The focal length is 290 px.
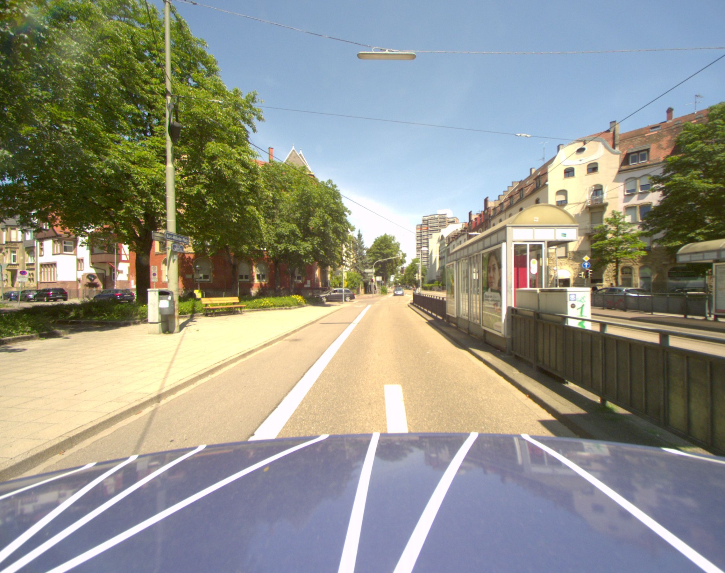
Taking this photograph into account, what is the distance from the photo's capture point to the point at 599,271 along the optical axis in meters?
34.6

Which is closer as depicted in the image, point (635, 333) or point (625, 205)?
point (635, 333)

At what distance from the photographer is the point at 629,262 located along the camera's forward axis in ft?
107

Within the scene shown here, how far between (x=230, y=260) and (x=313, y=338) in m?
25.5

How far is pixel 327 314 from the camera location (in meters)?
17.0

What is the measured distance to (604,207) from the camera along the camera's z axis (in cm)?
3413

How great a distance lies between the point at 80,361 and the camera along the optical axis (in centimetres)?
625

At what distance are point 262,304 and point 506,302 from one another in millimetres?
14256

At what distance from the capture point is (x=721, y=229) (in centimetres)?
1677

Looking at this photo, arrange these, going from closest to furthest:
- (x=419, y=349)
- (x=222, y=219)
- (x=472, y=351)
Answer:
(x=472, y=351) < (x=419, y=349) < (x=222, y=219)

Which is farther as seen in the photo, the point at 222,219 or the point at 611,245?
the point at 611,245

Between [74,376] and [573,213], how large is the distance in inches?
1811

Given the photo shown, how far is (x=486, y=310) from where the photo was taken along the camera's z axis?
21.1 ft

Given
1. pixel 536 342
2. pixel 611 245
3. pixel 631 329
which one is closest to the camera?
pixel 536 342

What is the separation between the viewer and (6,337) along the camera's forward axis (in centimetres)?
724

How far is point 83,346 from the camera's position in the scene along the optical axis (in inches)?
300

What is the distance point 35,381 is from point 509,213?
56532 mm

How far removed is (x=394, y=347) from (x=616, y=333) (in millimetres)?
7612

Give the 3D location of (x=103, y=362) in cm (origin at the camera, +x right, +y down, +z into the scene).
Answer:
(-531, 156, 624)

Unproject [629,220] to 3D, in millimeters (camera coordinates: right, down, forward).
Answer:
(31614, -7772, 32741)

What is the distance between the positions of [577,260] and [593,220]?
526 centimetres

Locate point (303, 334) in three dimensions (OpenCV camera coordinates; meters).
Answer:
(-2.10, 1.73, 10.52)
